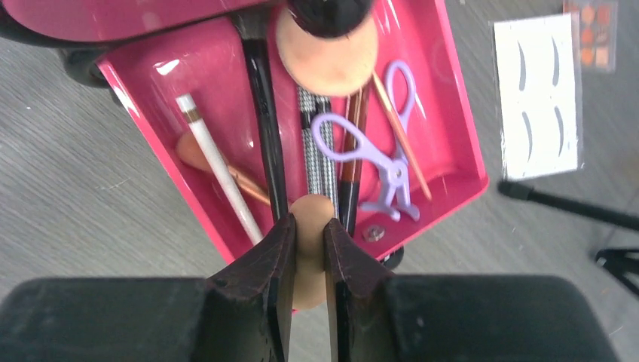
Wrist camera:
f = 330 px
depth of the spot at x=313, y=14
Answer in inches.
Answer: about 4.1 in
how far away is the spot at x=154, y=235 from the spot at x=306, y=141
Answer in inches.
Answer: about 5.4 in
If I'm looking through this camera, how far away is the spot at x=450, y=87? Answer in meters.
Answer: about 0.199 m
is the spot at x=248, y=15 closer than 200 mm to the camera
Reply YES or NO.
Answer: YES
